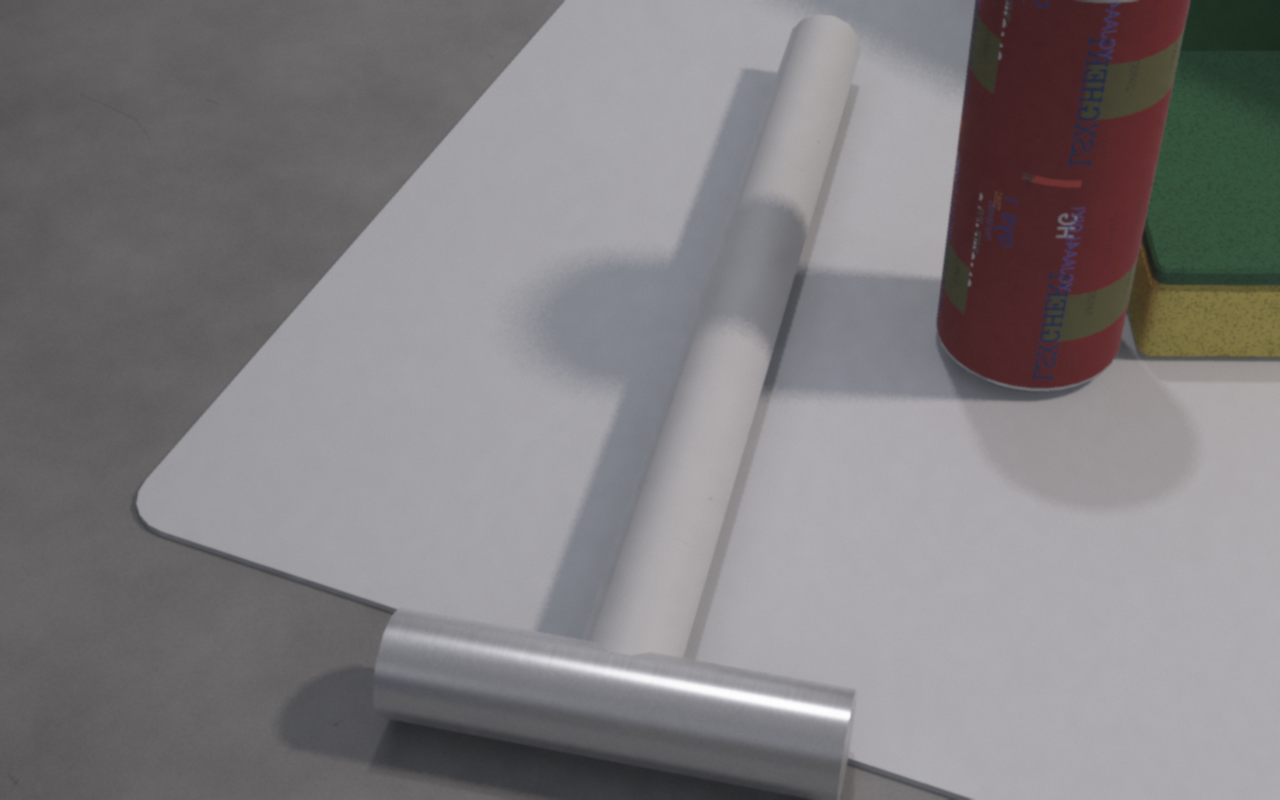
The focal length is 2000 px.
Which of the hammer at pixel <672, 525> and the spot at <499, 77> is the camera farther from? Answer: spot at <499, 77>
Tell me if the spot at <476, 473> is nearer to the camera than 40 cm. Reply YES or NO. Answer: NO.
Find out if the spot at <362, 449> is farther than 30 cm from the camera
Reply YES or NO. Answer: YES.
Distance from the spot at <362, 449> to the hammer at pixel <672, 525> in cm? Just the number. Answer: 10.4
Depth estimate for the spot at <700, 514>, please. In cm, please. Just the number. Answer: 50.1
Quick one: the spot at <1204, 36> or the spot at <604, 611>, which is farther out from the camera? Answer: spot at <1204, 36>
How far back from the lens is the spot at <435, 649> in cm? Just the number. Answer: 46.4
